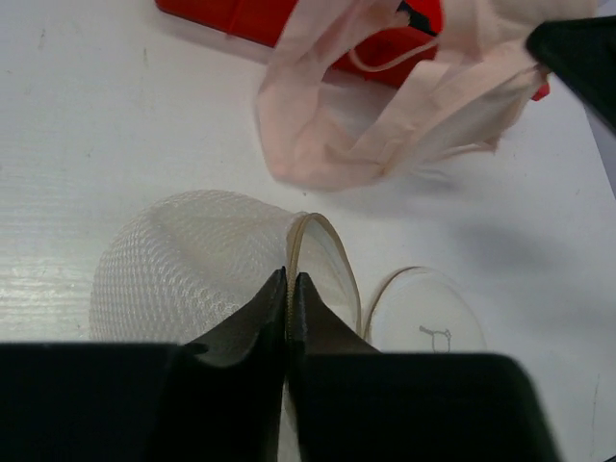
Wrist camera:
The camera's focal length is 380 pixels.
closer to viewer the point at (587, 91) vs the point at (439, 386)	the point at (439, 386)
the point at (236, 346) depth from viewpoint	7.8 centimetres
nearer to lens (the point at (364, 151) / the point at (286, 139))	the point at (364, 151)
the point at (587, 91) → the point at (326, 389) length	23.6 centimetres
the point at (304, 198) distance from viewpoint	31.8 centimetres
